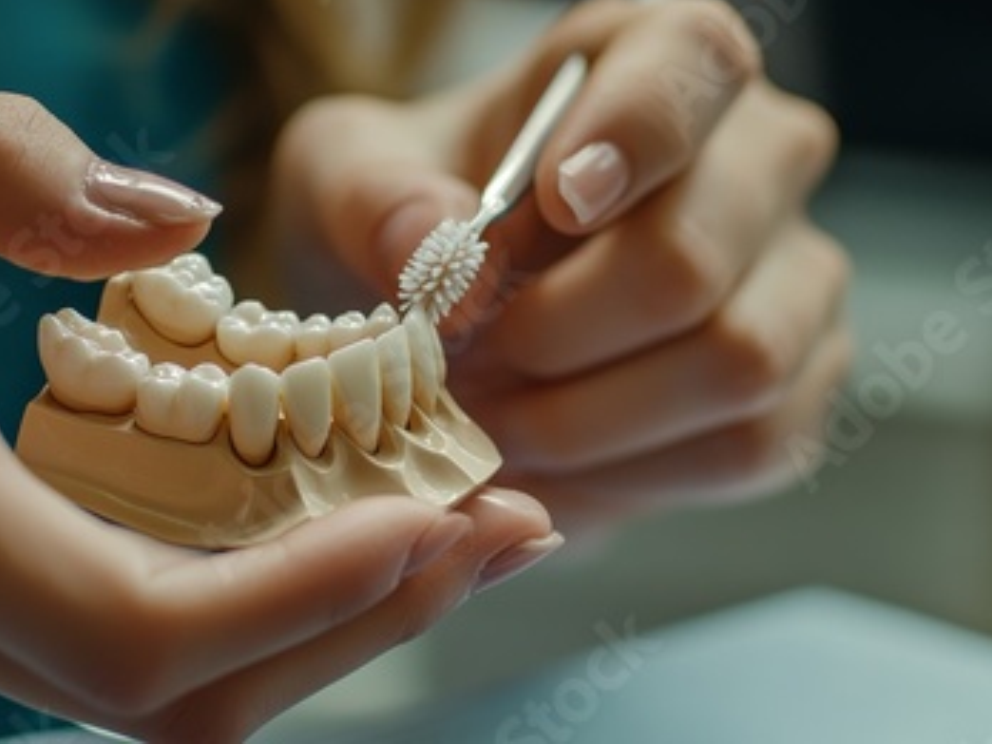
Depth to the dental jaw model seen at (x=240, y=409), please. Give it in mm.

315 mm

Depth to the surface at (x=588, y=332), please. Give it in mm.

421 mm

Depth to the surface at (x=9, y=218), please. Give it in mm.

286 mm

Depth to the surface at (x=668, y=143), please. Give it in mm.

410 mm

